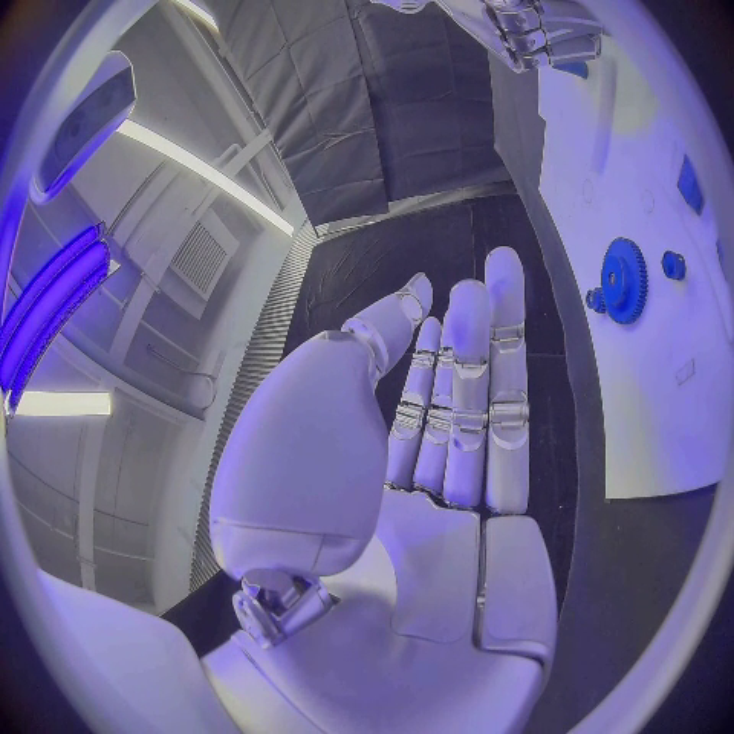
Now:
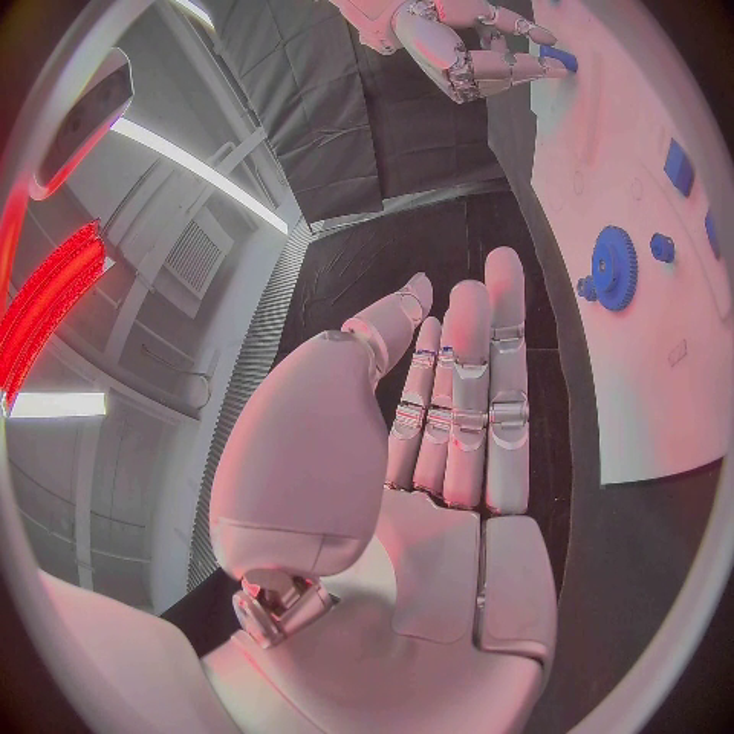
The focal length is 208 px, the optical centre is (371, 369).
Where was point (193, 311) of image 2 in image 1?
[199, 312]
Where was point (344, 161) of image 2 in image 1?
[350, 164]
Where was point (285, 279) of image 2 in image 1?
[290, 281]
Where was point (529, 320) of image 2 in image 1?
[533, 324]
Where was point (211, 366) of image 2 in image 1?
[216, 367]
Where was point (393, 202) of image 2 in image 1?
[398, 205]
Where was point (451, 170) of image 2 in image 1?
[457, 173]
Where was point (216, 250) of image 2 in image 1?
[222, 251]
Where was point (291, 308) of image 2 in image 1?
[296, 310]
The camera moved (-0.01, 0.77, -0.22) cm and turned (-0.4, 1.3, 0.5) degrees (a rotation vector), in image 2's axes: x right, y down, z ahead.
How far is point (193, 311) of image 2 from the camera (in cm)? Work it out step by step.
In image 1: (199, 312)
Lens distortion: too large to triangulate
Estimated depth: about 134.8 cm
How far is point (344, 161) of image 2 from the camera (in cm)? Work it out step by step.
In image 1: (350, 164)
Lens distortion: small
Corrected for the turn = (350, 164) rotated by (0.4, -1.3, -0.5) degrees = (343, 161)
Disparity in x = 343 - 344 = -1 px, too small to triangulate
Estimated depth: about 94.5 cm
